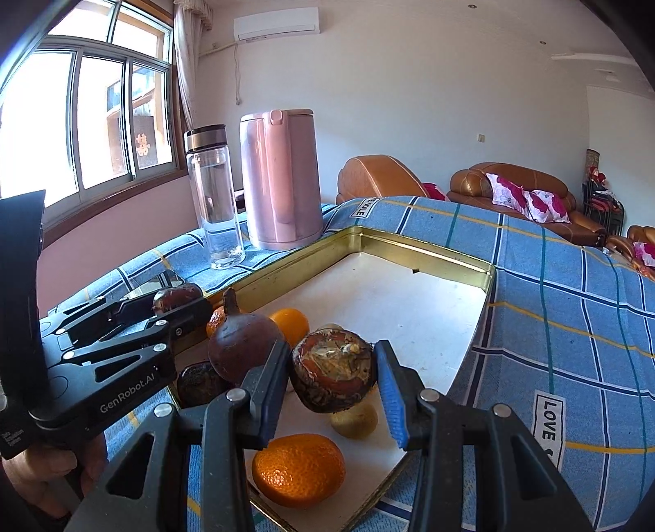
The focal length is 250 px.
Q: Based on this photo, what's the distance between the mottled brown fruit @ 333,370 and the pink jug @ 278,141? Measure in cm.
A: 27.9 cm
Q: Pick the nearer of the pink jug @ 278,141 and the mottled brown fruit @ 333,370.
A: the mottled brown fruit
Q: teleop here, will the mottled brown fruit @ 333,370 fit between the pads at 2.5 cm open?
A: no
